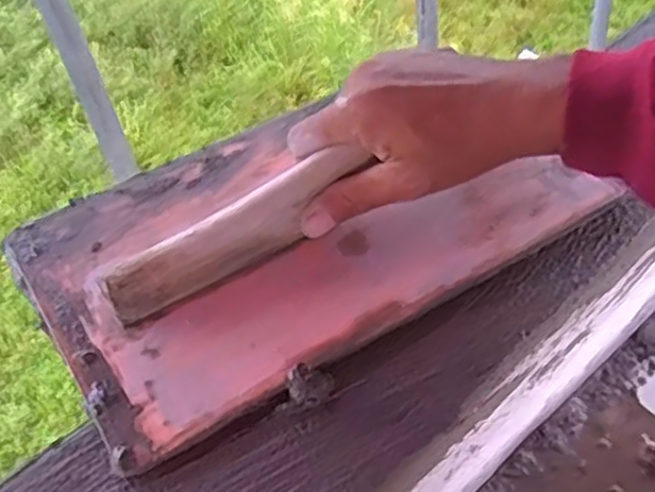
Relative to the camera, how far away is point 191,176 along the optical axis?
17.32 inches

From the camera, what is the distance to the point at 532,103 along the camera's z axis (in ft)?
1.174

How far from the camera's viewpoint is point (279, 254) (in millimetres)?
402

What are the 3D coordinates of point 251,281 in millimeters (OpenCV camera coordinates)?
(-42, 19, 394)

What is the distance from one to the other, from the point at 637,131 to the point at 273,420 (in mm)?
220

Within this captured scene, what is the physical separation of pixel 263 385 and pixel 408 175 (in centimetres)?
13.0

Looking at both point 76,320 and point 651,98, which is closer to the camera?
point 651,98

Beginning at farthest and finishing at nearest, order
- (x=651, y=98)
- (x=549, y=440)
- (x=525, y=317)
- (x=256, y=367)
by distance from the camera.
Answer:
1. (x=549, y=440)
2. (x=525, y=317)
3. (x=256, y=367)
4. (x=651, y=98)

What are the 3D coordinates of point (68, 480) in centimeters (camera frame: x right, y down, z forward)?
(-12.2, 11.0, 33.8)

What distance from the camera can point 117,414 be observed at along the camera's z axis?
1.144 feet

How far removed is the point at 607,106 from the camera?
1.110ft

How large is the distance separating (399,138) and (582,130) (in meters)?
0.087

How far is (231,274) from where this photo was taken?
0.393 metres

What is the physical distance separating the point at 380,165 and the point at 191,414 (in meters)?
0.160

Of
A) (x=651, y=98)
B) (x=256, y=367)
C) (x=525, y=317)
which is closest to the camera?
(x=651, y=98)

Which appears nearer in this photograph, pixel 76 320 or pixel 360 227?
pixel 76 320

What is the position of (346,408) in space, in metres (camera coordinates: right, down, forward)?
(0.009, 0.081, 0.364)

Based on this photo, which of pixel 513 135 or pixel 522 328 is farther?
pixel 522 328

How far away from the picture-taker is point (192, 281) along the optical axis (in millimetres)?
383

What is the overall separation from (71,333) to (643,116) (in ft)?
0.982

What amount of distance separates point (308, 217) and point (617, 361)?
2.997 feet

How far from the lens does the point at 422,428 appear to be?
14.18 inches

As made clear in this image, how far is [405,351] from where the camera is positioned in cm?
38.4
